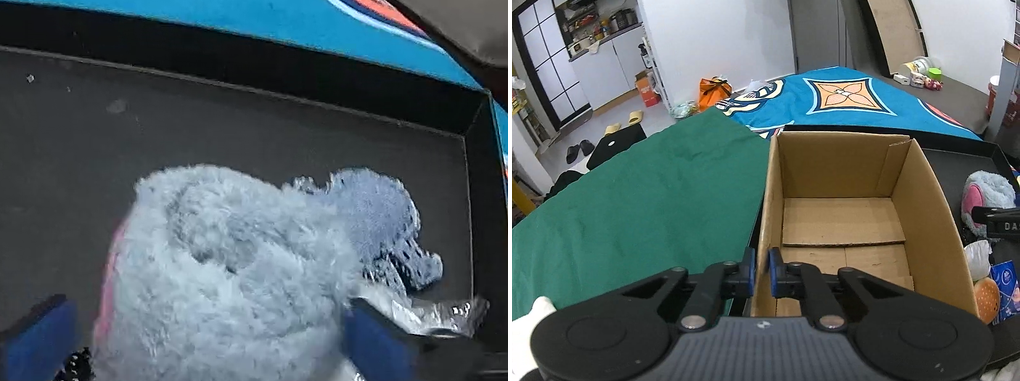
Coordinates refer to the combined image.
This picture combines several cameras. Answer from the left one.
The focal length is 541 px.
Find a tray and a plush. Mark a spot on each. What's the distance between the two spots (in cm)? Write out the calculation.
Tray: at (481, 131), depth ≈ 24.8 cm
Plush: at (229, 305), depth ≈ 13.3 cm
Difference across the image ≈ 14.3 cm
Depth difference = 24.8 - 13.3 = 11.5 cm
Total distance = √(difference across the image² + depth difference²) = √(14.3² + 11.5²) = 18.4 cm
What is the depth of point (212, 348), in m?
0.128
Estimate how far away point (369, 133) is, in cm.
27.0
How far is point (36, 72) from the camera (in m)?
0.290
